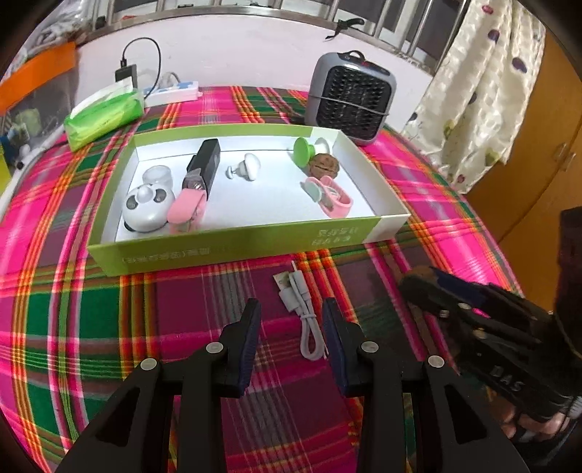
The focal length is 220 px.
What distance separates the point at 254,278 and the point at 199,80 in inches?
20.83

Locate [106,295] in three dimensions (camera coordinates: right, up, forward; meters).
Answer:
(-0.127, -0.033, 0.113)

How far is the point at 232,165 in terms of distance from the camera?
21.3 cm

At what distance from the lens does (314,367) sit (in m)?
0.121

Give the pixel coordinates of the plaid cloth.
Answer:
[91,313]

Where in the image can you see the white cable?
(304,316)

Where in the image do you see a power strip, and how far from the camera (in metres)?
(175, 92), 0.299 metres

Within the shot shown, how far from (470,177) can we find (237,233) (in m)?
0.877

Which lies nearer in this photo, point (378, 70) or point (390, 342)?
point (390, 342)

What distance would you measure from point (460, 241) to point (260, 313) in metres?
0.272

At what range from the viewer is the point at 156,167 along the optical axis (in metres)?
0.164

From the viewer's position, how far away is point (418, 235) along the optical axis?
215 mm

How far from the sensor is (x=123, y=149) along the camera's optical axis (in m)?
0.203

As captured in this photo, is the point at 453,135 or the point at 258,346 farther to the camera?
the point at 453,135

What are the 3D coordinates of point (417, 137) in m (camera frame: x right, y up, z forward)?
(0.443, 0.388, 0.629)

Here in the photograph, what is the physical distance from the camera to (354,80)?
0.222 m

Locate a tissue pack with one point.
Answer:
(104,116)

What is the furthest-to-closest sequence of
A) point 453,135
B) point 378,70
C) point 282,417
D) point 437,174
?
point 453,135, point 437,174, point 378,70, point 282,417

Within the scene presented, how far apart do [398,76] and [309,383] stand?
76.7cm

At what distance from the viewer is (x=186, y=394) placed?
5.2cm

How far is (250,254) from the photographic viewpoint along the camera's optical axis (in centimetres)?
14.9
